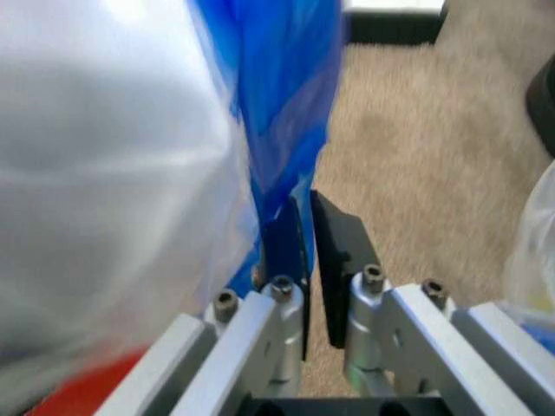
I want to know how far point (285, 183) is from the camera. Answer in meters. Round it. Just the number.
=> 0.10
